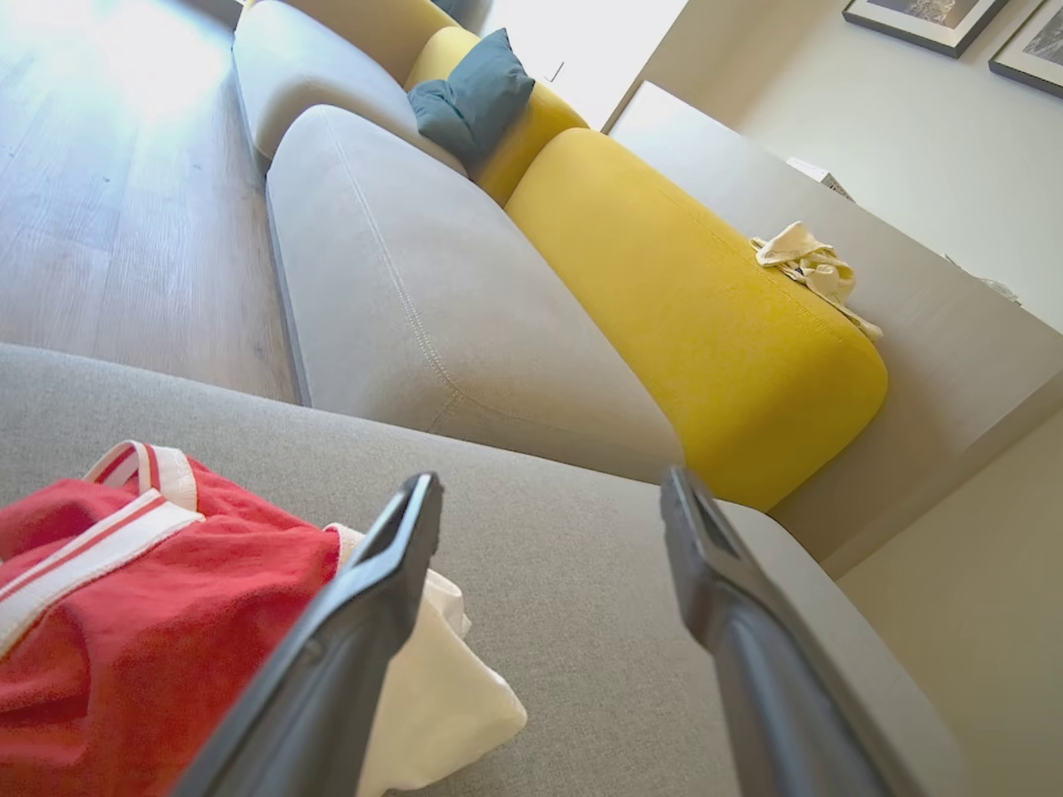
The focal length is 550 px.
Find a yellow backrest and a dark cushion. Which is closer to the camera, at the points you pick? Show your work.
Yellow backrest: pixel (761, 372), depth ≈ 90.1 cm
Dark cushion: pixel (471, 103), depth ≈ 153.1 cm
Depths: 90.1 < 153.1
Closer to the camera: yellow backrest
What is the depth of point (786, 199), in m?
1.248
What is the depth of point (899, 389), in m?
1.004
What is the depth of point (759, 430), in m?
0.912
